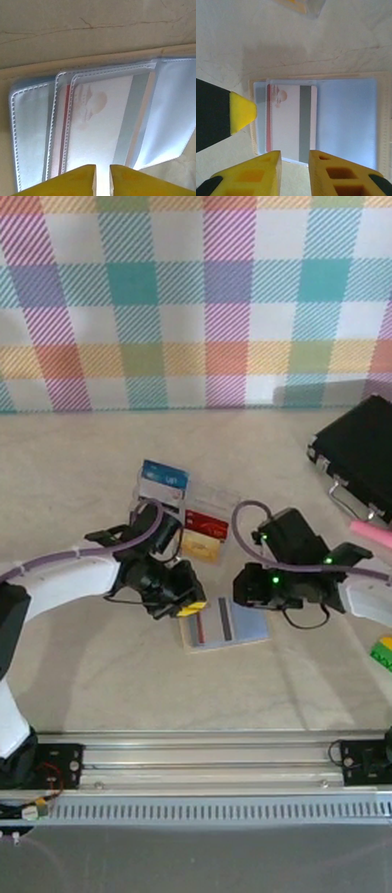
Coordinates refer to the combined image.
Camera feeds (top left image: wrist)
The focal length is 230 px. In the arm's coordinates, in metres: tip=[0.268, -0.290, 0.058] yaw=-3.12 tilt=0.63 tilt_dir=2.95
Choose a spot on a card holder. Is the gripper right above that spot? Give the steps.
Card holder: pixel (180, 101)
Where the gripper would land: (63, 129)
Gap right in the picture ≈ 0.092 m
Gap up in the picture ≈ -0.019 m, ignoring height (the point only appears above the landing spot because of the viewpoint)
Picture right, in the arm's axes = (cos(yaw), sin(yaw)) = (cos(-3.12), sin(-3.12)) = (-1.000, -0.022)
Picture up, in the arm's axes = (-sin(yaw), cos(yaw)) = (0.022, -1.000)
Move = gap right · picture right + gap up · picture up = 0.092 · (-1.000, -0.022) + (-0.019) · (0.022, -1.000) = (-0.092, 0.017) m
Target = tip + move = (0.268, -0.290) + (-0.092, 0.017) = (0.176, -0.273) m
Length of the move = √((-0.092)² + 0.017²) = 0.094 m
Lined up (within 0.02 m)? 0.094 ≥ 0.02, so no
